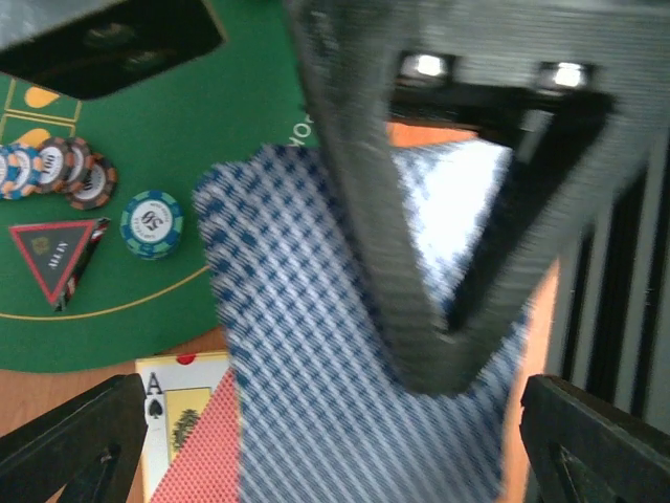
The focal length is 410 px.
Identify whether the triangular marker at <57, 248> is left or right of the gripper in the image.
Left!
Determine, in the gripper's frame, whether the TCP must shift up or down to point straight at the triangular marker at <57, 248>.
Move down.
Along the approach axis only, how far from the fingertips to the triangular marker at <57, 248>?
About 170 millimetres, forward only.
